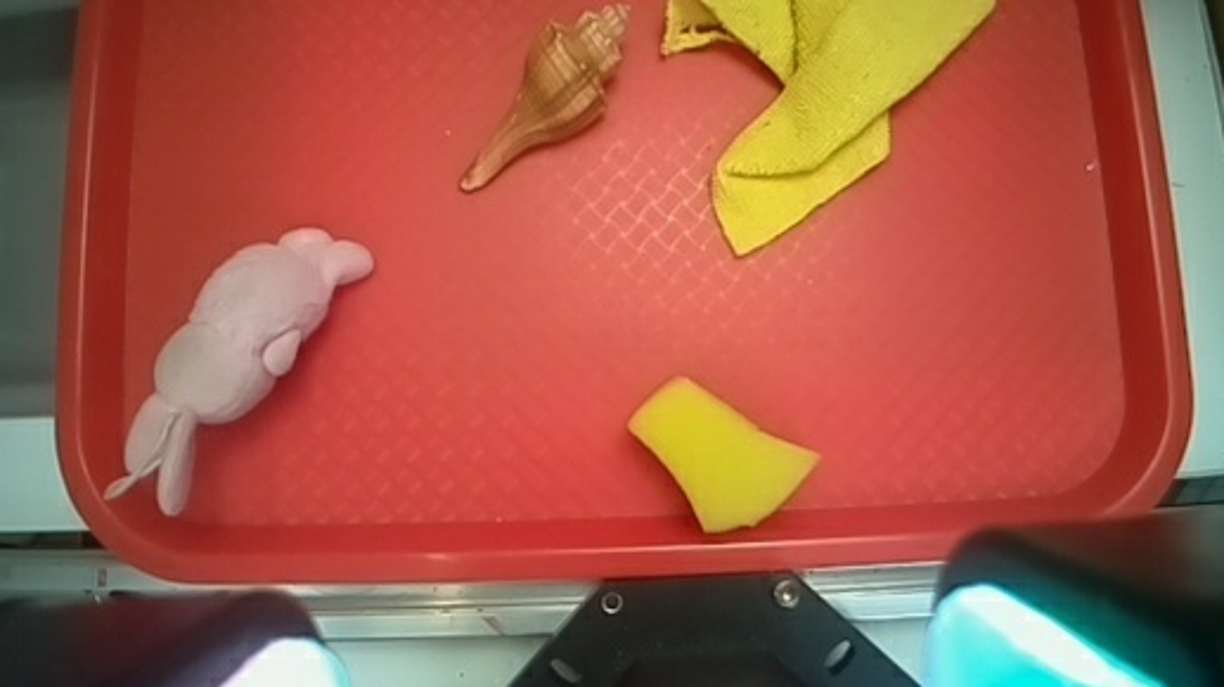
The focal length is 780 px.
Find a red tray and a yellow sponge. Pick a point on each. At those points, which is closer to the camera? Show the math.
Red tray: at (1087, 415), depth ≈ 31.1 cm
Yellow sponge: at (720, 451), depth ≈ 26.9 cm
Comparison: 26.9 < 31.1
Closer: yellow sponge
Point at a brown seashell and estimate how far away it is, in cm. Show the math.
Position in the image: (555, 93)
Edges: (518, 85), (594, 125)
Size in pixels = √((594 - 518)² + (125 - 85)²) = 86 px
Real size ≈ 3.2 cm
Depth = focal length · real size / size in pixels = 780 · 3.2 / 86 = 29.0 cm
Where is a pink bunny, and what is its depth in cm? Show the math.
Position in the image: (242, 344)
Edges: (116, 497), (322, 231)
Size in pixels = √((322 - 116)² + (497 - 231)²) = 336 px
Real size ≈ 12.2 cm
Depth = focal length · real size / size in pixels = 780 · 12.2 / 336 = 28.3 cm
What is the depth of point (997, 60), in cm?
32.6
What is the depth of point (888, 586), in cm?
29.5
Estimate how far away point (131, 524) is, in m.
0.27
